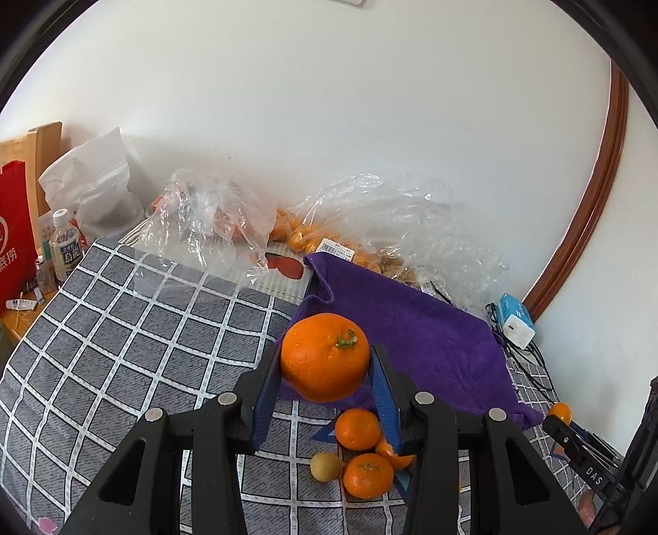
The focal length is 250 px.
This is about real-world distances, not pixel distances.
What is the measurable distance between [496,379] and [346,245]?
1.077ft

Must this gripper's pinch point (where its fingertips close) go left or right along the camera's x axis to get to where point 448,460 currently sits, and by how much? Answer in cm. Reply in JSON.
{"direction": "right", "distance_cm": 3.2}

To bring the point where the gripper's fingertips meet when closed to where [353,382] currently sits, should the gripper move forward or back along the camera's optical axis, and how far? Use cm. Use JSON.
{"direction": "back", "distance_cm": 2.7}

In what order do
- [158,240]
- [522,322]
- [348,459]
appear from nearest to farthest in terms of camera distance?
1. [348,459]
2. [158,240]
3. [522,322]

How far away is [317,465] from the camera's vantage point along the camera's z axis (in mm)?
154

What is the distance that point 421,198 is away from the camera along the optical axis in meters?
0.358

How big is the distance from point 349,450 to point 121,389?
0.201 meters

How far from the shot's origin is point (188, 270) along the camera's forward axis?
26.5cm

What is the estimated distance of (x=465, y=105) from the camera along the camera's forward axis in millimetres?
338

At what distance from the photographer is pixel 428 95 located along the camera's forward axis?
1.105ft

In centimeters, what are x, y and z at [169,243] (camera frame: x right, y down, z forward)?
(-19.1, -5.2, 26.5)

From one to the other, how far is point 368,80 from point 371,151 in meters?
0.140

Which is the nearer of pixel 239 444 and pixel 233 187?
pixel 239 444

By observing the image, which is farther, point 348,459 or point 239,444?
point 348,459

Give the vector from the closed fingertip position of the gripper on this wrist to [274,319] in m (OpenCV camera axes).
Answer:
(-0.054, 0.002, 0.139)

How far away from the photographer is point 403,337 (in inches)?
12.97

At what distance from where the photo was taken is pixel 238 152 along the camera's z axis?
40.7 centimetres

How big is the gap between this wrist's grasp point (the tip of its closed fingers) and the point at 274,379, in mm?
40

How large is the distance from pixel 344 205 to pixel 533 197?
47.5 centimetres

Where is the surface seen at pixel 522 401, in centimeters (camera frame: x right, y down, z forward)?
(33.8, 19.7, 29.9)

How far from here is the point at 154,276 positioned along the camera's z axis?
237mm

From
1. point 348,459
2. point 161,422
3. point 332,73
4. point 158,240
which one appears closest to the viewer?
point 161,422

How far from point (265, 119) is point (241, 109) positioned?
0.053 metres

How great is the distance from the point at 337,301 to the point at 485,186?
1.345 feet

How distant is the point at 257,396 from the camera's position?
77 millimetres

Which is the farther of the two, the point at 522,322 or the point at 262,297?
the point at 522,322

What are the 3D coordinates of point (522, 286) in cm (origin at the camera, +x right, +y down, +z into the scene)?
(57.3, 0.1, 56.8)
